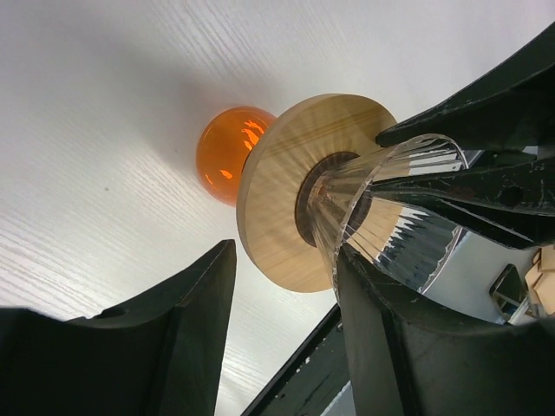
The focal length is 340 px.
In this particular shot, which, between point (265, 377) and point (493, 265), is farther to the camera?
point (493, 265)

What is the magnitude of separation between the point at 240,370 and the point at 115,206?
253mm

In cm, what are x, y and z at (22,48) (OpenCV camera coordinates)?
(-16.0, -9.8, 20.6)

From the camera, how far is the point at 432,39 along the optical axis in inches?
15.22

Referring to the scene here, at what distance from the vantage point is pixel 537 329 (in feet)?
0.11

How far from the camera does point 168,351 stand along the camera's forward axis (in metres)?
0.07

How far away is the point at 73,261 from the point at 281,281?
0.18 m

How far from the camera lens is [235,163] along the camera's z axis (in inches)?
11.57

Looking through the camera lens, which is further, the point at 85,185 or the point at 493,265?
the point at 493,265

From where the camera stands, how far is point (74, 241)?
25.9cm

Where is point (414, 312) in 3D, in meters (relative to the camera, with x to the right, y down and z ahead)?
(0.030, 0.023, 0.075)

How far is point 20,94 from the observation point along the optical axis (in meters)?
0.21

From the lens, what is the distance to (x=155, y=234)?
29.2cm

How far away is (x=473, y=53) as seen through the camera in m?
0.43

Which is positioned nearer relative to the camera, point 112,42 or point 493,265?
point 112,42

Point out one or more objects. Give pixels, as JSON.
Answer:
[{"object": "glass cone", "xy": [390, 234]}]

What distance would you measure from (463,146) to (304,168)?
0.08 meters

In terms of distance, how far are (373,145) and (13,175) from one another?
236mm
